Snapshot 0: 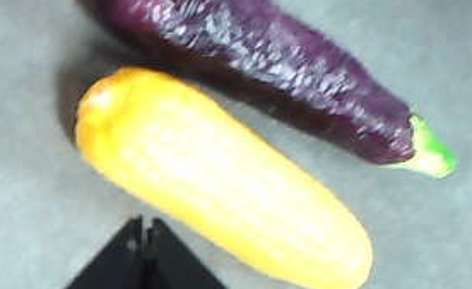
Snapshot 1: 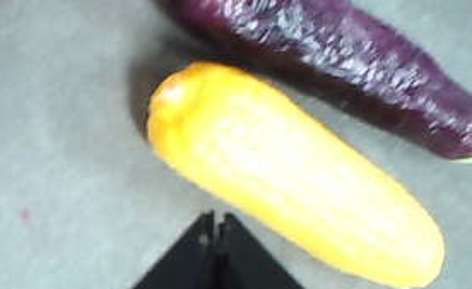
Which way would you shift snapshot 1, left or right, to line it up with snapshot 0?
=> left
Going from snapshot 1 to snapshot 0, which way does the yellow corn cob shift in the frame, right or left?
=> left
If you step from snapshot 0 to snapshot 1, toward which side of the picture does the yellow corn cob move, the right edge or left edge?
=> right edge
